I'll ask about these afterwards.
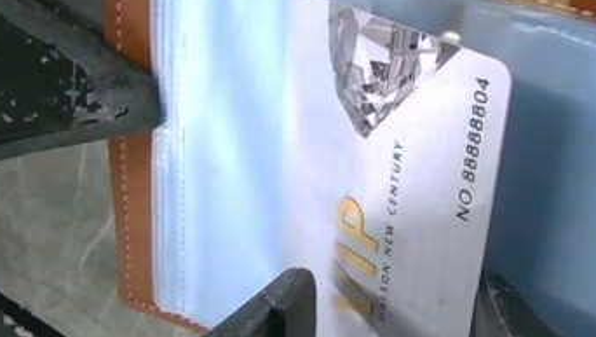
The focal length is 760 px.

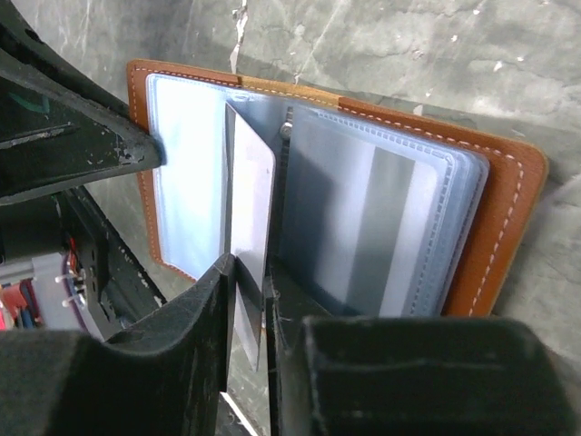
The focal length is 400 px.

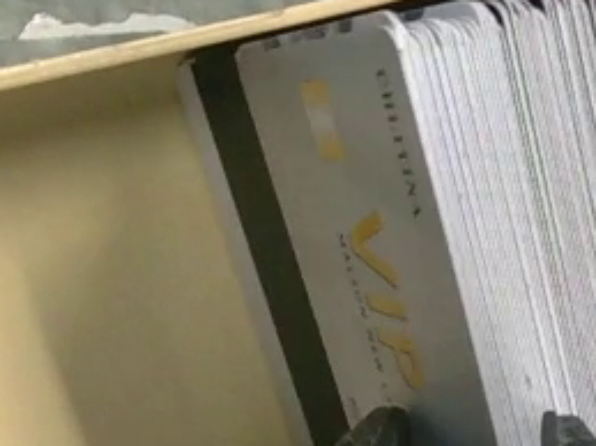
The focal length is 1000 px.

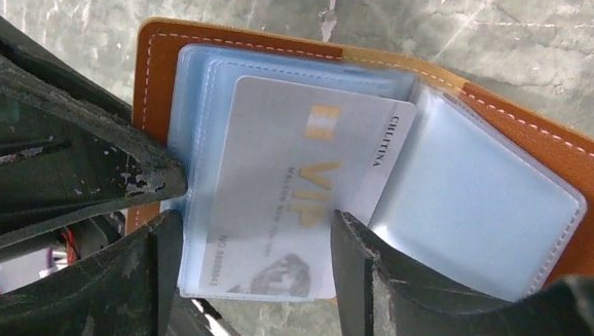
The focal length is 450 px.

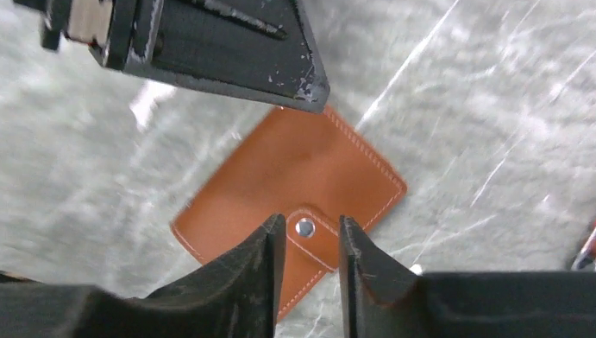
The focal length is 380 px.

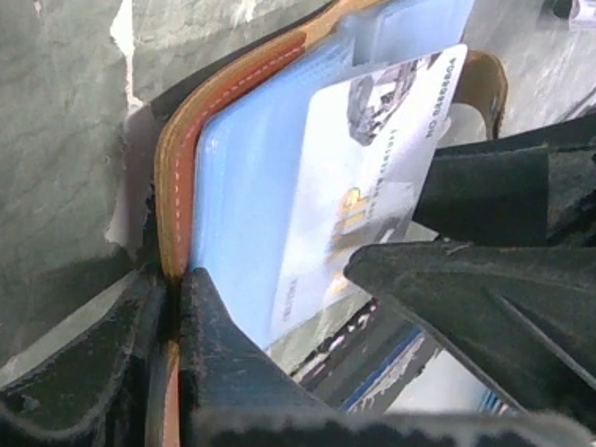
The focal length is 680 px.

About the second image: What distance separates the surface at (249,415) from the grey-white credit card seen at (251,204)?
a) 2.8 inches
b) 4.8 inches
b) 4.8 inches
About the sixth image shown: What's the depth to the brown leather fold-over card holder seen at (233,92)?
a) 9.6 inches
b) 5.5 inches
b) 5.5 inches
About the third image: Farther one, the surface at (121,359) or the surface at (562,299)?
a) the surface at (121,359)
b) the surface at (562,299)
a) the surface at (121,359)
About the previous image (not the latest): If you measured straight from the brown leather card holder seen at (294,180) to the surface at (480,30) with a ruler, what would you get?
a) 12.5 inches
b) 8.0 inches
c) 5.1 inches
c) 5.1 inches
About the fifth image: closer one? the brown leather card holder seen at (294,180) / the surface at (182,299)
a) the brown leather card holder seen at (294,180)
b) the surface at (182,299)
b) the surface at (182,299)
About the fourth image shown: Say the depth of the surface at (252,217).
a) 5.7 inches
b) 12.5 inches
a) 5.7 inches
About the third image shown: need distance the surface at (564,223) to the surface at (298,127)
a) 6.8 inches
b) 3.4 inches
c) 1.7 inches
c) 1.7 inches
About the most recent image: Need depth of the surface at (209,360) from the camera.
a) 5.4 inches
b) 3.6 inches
b) 3.6 inches
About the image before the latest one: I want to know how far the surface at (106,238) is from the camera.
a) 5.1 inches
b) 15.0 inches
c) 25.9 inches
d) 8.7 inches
d) 8.7 inches
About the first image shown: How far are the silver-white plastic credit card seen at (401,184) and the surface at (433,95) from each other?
0.8 inches.
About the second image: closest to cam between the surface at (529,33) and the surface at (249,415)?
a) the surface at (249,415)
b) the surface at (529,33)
b) the surface at (529,33)
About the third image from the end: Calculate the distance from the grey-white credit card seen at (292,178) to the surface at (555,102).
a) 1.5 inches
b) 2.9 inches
b) 2.9 inches
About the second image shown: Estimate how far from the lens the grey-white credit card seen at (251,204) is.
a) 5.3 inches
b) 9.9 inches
a) 5.3 inches
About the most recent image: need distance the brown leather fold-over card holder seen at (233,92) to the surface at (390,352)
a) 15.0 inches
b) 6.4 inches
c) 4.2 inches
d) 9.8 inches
d) 9.8 inches
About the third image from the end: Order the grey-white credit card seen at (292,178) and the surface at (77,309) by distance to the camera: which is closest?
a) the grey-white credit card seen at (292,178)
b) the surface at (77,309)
b) the surface at (77,309)
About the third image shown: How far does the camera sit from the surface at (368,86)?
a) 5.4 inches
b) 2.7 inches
a) 5.4 inches
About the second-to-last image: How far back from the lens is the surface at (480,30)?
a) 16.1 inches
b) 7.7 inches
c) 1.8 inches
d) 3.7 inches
b) 7.7 inches
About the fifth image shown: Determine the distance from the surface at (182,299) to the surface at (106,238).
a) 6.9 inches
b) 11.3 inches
a) 6.9 inches
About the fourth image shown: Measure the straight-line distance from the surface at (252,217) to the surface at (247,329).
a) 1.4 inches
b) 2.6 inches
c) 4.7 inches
c) 4.7 inches
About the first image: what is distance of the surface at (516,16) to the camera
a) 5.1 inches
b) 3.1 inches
a) 5.1 inches
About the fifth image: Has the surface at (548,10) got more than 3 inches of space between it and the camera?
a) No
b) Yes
b) Yes
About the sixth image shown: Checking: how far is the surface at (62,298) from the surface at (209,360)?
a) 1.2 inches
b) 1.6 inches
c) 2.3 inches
c) 2.3 inches
